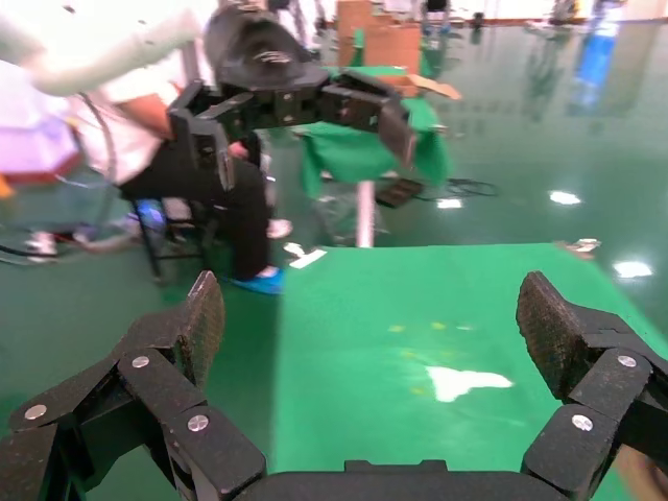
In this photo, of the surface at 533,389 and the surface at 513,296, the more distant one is the surface at 513,296.
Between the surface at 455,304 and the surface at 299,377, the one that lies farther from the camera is the surface at 455,304.
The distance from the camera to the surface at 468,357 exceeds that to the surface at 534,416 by 9 cm.
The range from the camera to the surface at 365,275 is 85 cm.
